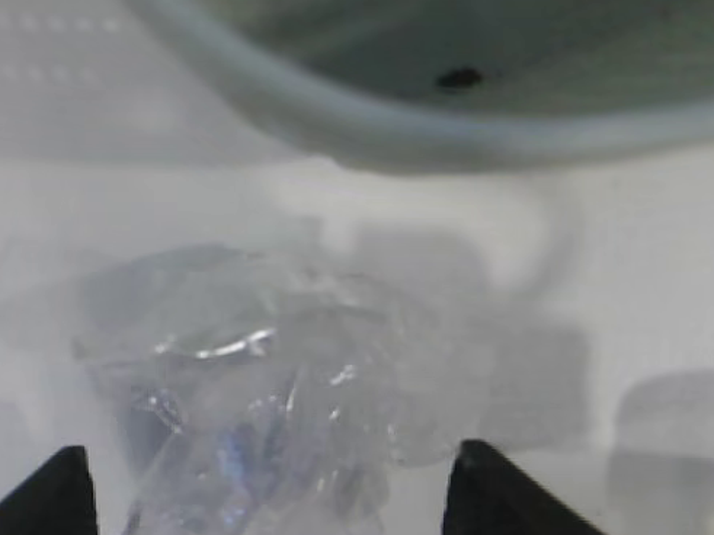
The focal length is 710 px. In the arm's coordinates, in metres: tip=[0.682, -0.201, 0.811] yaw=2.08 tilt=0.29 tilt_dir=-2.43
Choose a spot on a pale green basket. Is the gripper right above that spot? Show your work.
Pale green basket: at (387, 124)
Spot straight below the gripper: (269, 439)
Gap right in the picture ≈ 0.021 m
Gap up in the picture ≈ 0.058 m
Picture right, in the arm's axes = (cos(yaw), sin(yaw)) = (cos(2.08), sin(2.08)) = (-0.487, 0.873)
Picture up, in the arm's axes = (-sin(yaw), cos(yaw)) = (-0.873, -0.487)
Move = gap right × picture right + gap up × picture up = 0.021 × (-0.487, 0.873) + 0.058 × (-0.873, -0.487) = (-0.061, -0.010) m
Target = tip + move = (0.682, -0.201) + (-0.061, -0.010) = (0.621, -0.211) m
Length of the move = √((-0.061)² + (-0.010)²) = 0.062 m
Lined up (within 0.02 m)? 0.062 ≥ 0.02, so no
